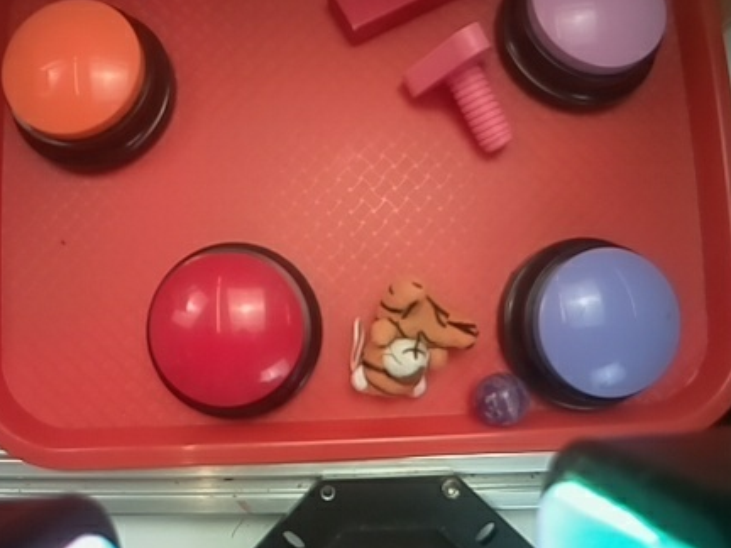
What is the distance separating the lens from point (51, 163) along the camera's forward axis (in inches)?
11.00

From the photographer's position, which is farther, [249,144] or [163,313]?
[249,144]

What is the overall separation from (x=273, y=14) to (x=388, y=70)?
0.220ft

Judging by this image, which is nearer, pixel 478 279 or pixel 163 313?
pixel 163 313

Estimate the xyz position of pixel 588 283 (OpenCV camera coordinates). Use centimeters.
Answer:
(10.4, 0.4, 26.3)

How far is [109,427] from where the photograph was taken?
26.2 cm

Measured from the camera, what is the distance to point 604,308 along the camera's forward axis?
0.855ft

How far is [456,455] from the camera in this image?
0.268 m

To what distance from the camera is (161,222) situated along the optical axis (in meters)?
0.279

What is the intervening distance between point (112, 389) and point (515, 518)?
20.9 cm

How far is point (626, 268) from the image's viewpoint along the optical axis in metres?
0.267

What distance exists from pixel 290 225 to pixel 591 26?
6.79 inches

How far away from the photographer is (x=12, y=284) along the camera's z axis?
0.269 metres

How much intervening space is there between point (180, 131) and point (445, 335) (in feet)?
0.552

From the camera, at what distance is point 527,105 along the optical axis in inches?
11.82

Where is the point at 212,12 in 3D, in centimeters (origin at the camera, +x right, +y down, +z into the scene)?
(-8.0, -13.7, 29.6)

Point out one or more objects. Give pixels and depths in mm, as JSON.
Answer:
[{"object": "blue button", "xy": [604, 318], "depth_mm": 260}, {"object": "tiger toy", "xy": [406, 340], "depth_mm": 255}, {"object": "red button", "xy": [232, 327], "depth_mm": 242}, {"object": "purple ball", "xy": [498, 401], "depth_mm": 262}, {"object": "red tray", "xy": [334, 169], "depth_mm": 288}]
